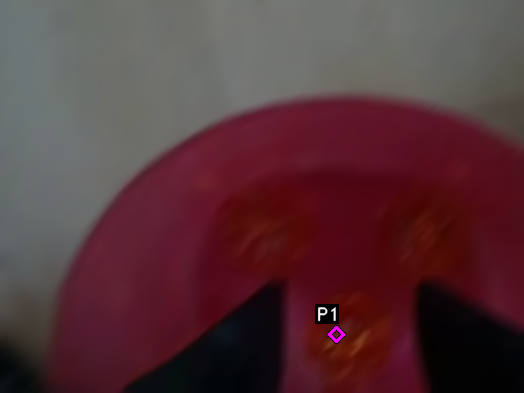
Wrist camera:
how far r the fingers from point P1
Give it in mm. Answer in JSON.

{"answer_mm": 27}

